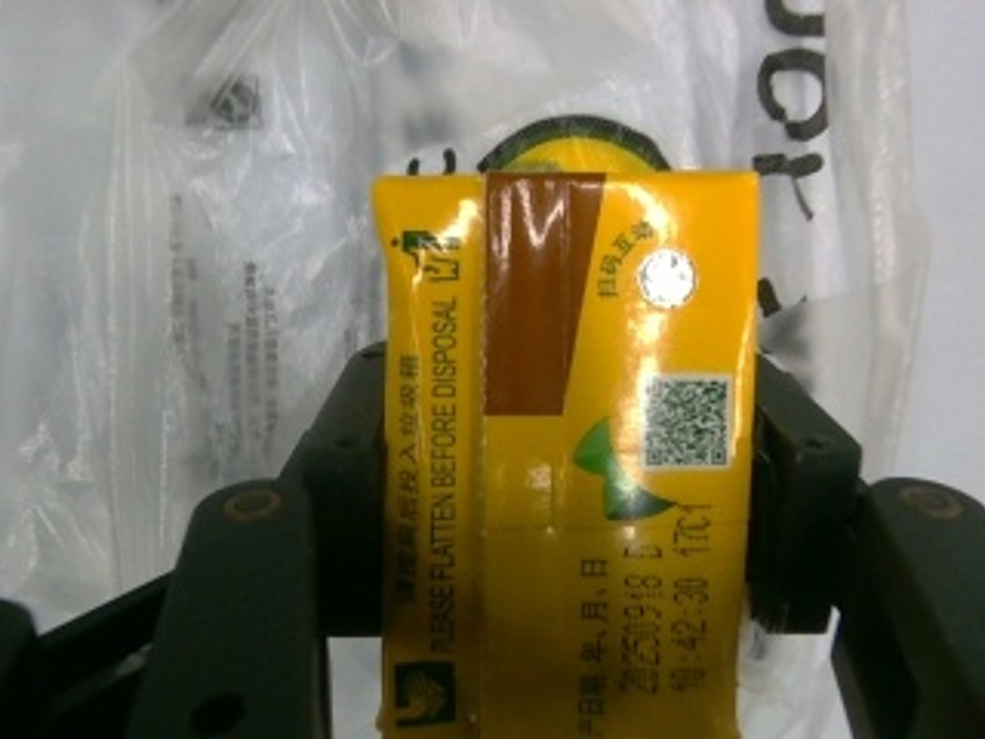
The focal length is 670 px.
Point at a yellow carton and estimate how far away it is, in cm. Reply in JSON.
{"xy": [567, 361], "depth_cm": 6.8}
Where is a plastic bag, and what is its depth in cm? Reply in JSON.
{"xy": [130, 152], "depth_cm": 18.7}
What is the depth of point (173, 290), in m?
0.193
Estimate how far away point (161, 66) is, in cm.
18.4
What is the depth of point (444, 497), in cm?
7.1
